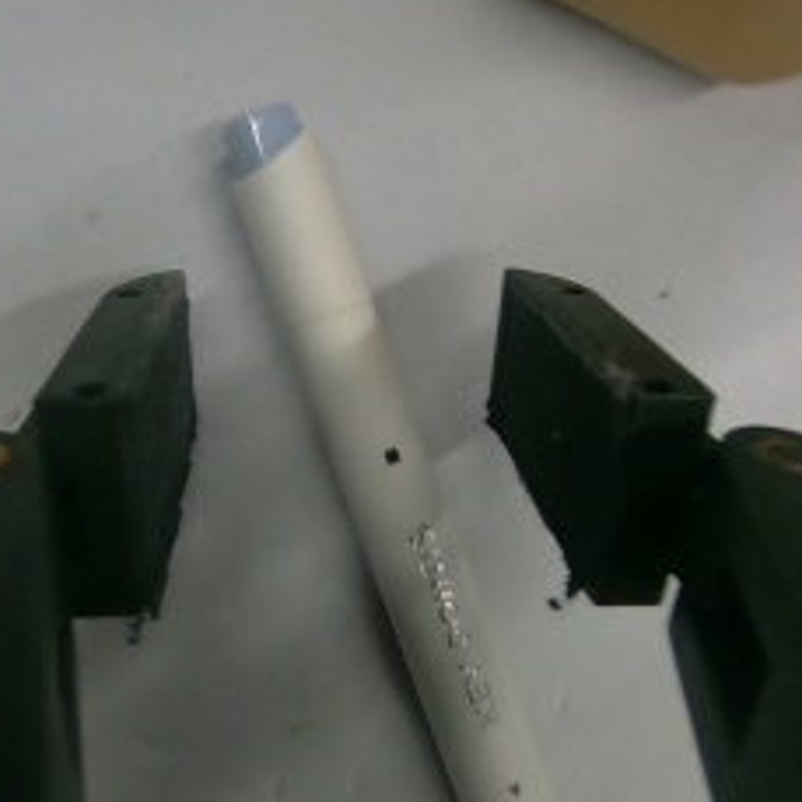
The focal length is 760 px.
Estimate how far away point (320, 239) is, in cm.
9.9
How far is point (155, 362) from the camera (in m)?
0.078
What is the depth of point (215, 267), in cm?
10.7
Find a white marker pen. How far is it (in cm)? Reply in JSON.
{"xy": [376, 471], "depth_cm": 10.1}
